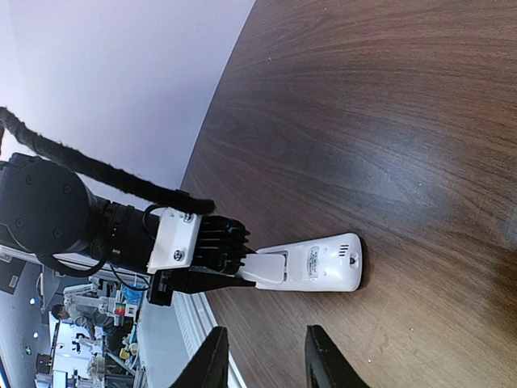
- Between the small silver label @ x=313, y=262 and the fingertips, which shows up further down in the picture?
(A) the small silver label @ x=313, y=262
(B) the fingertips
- B
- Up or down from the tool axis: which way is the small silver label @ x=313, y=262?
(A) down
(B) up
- A
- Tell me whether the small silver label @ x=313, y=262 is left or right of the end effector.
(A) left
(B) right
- B
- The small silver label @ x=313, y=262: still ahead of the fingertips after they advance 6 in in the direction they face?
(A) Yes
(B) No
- B
